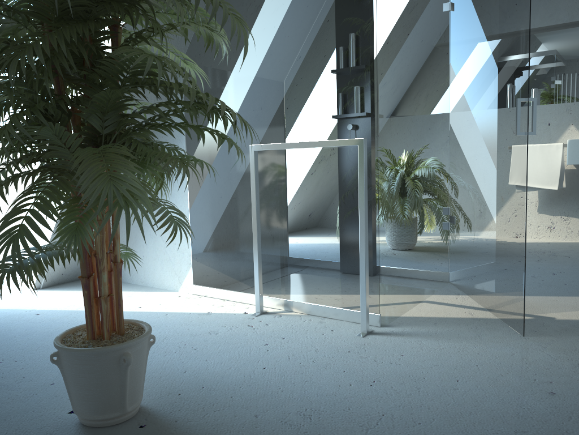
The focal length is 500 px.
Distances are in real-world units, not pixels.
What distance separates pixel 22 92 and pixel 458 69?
233 centimetres

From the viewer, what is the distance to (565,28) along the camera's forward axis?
4476mm

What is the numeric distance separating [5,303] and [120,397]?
1871 millimetres

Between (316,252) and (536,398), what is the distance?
3.85 ft

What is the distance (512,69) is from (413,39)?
3.51 feet

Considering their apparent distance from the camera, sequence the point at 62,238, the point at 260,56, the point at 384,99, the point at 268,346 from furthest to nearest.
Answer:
the point at 384,99
the point at 260,56
the point at 268,346
the point at 62,238

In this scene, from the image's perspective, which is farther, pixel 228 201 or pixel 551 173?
pixel 551 173

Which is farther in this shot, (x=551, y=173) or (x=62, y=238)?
(x=551, y=173)

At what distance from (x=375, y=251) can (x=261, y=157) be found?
0.78 meters

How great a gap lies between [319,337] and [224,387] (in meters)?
0.59

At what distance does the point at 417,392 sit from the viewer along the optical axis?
1.66m

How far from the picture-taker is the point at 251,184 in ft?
8.23

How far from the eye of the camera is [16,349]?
2.17 m

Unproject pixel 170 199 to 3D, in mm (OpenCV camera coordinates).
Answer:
(-725, -108, 3052)

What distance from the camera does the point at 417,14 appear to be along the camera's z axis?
3079 mm

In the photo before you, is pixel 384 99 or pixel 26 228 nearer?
pixel 26 228

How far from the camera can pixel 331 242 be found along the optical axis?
7.95ft

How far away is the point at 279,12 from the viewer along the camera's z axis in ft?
8.07

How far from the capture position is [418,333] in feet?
7.27

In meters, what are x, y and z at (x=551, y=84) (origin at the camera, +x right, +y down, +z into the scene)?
(2.39, -1.22, 4.58)

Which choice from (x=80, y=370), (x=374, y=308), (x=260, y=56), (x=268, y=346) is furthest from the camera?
(x=260, y=56)

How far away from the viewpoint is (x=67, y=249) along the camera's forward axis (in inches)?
50.5

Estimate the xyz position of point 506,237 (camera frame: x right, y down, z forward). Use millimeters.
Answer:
(985, 89, 2277)
